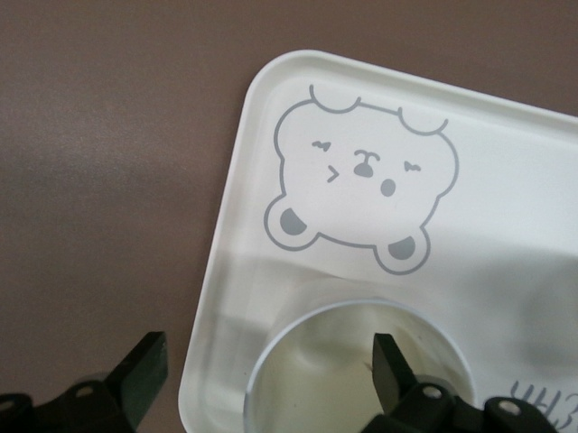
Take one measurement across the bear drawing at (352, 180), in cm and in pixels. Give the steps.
True size ≈ 9.1 cm
Edge pixels: (279, 162), (438, 202)
Size in the image = √((438 - 279)² + (202 - 162)²) = 164 px
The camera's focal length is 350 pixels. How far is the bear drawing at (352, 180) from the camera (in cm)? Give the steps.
Distance from the camera = focal length · true size / size in the image = 350 · 9.1 / 164 = 19.4 cm
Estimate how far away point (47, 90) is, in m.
0.189
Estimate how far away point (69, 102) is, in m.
0.190
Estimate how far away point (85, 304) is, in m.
0.195
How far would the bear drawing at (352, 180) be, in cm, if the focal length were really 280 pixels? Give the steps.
Distance from the camera = focal length · true size / size in the image = 280 · 9.1 / 164 = 15.5 cm
